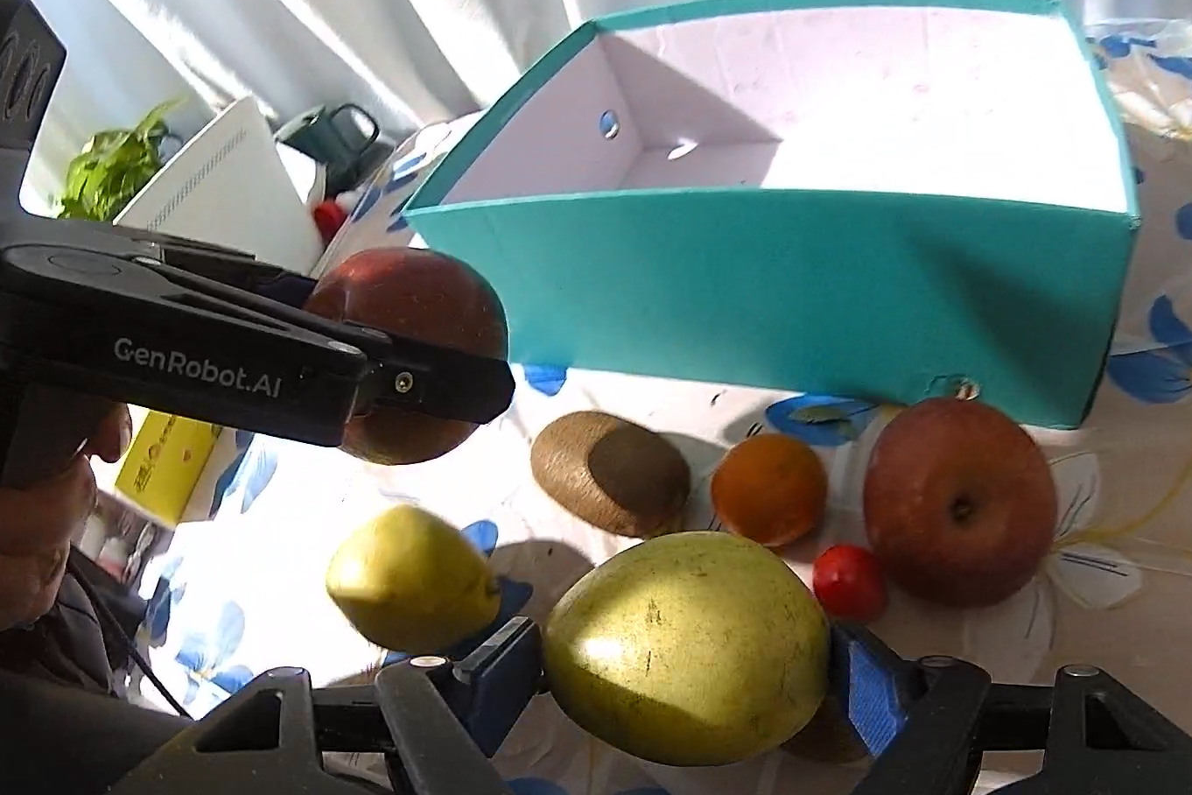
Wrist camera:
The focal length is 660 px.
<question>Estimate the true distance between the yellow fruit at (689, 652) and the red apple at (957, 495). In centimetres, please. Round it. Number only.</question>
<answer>11</answer>
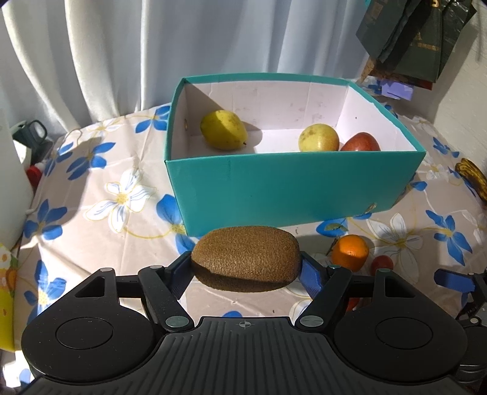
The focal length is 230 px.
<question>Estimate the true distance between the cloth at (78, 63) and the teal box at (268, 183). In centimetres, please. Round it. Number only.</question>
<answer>43</answer>
